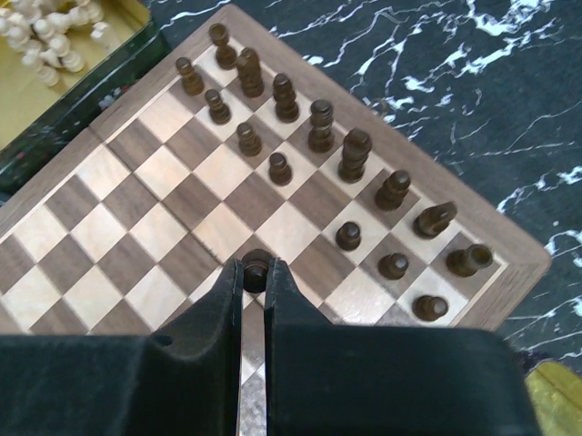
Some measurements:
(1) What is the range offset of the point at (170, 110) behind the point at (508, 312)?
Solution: 4.8 cm
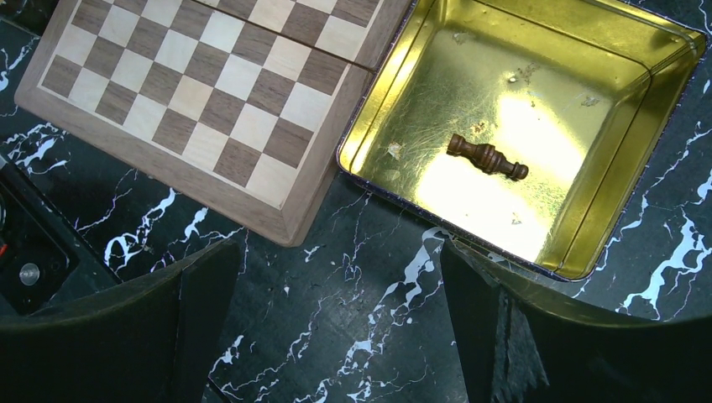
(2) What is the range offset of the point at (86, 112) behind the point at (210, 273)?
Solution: 18.3 cm
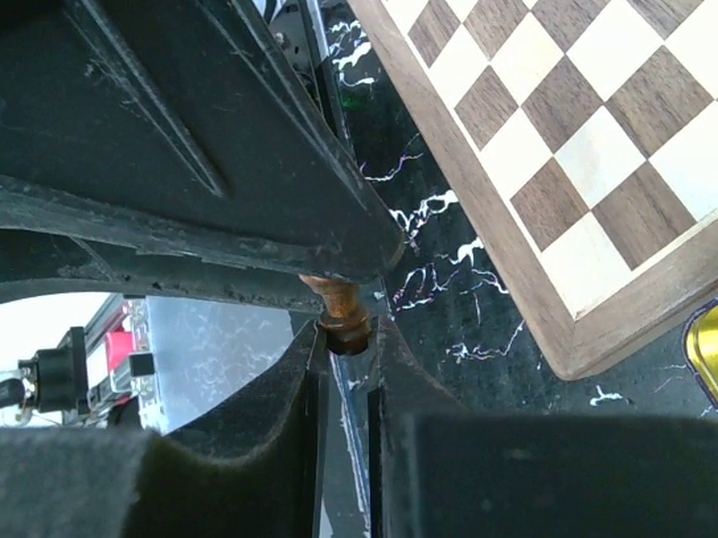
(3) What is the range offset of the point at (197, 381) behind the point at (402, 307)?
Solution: 28.2 cm
